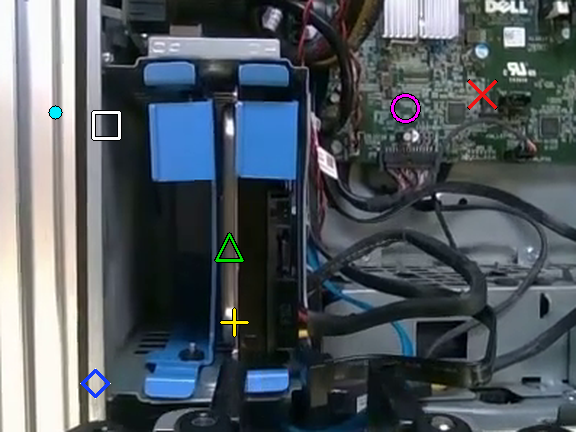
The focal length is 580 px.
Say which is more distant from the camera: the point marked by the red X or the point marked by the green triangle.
point marked by the red X
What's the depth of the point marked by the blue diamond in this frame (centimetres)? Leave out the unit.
18.0
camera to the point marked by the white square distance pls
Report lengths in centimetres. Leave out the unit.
18.0
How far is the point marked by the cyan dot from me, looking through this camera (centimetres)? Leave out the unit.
33.3
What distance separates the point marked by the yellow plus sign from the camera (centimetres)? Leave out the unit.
20.2
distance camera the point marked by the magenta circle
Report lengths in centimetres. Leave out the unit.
33.9
